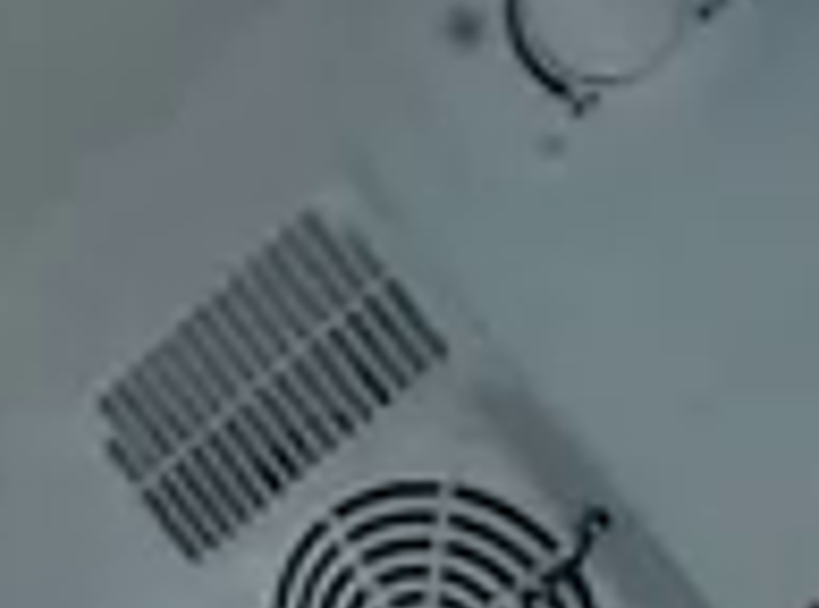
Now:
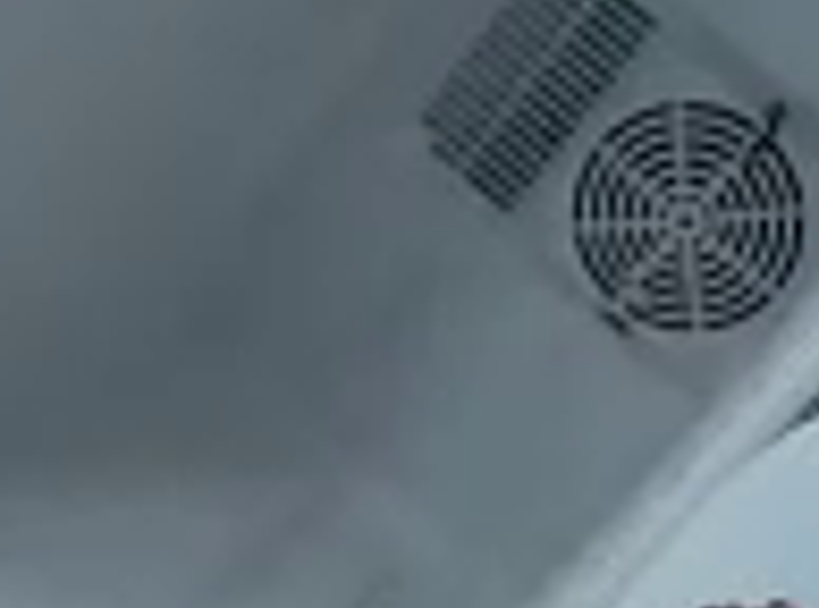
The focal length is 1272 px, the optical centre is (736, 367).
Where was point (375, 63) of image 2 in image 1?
[47, 310]
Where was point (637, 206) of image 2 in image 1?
out of view
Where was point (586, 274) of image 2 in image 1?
out of view
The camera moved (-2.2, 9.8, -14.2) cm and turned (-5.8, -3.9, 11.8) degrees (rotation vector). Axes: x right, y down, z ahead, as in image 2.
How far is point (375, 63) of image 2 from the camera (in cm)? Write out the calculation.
Match in image 1: (47, 310)
Lens distortion: too large to triangulate
Estimated depth ≈ 44.1 cm
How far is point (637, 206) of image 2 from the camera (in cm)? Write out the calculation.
Match in image 1: out of view, so can't triangulate
Estimated depth ≈ 43.8 cm
